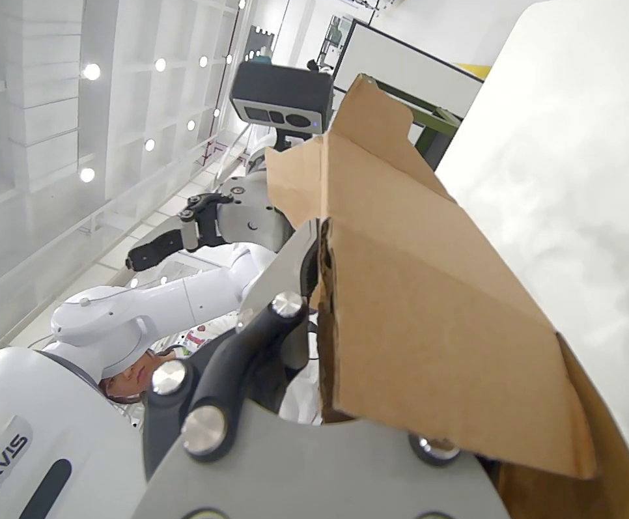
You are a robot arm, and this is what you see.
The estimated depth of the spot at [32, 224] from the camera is 4.15 meters.
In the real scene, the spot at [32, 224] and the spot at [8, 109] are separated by 1.50 meters, point to point.
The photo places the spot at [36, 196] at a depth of 4.02 meters.
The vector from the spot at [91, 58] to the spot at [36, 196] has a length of 2.00 meters.
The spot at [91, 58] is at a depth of 3.87 meters.
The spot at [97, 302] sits 0.52 meters from the camera.
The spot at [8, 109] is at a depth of 3.34 meters.
